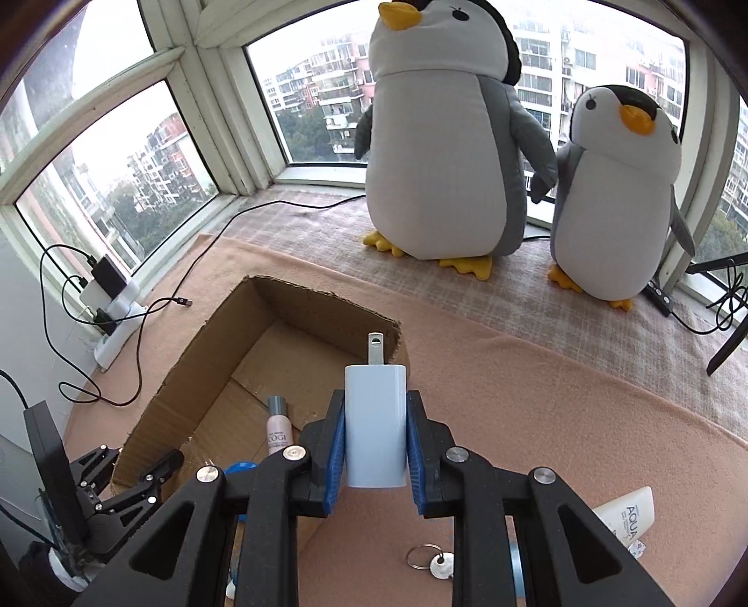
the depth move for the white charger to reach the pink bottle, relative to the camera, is farther
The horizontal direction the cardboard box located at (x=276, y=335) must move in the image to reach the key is right.
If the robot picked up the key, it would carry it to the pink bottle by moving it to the left in the frame.
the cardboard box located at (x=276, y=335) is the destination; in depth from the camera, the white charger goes farther
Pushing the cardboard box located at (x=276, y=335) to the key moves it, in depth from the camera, closer
